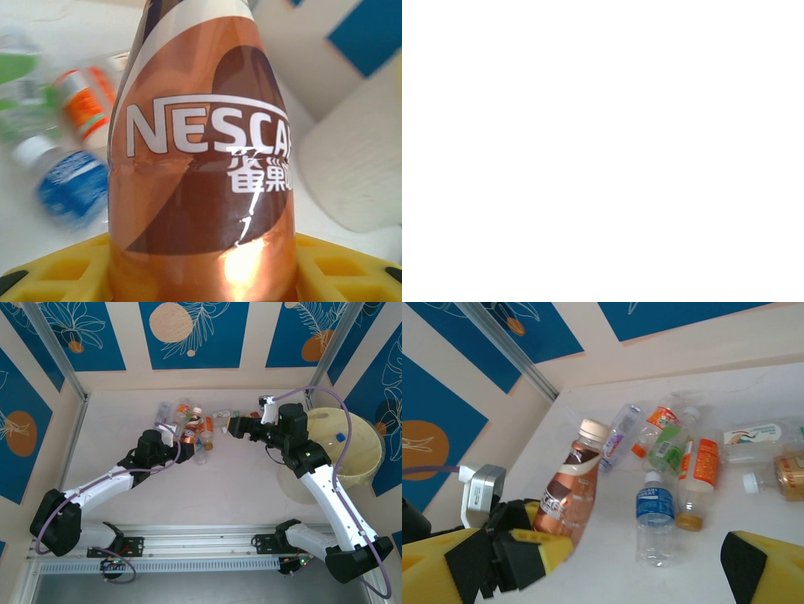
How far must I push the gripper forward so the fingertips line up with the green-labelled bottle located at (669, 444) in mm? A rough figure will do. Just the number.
344

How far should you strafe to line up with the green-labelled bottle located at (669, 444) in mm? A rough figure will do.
right by 119

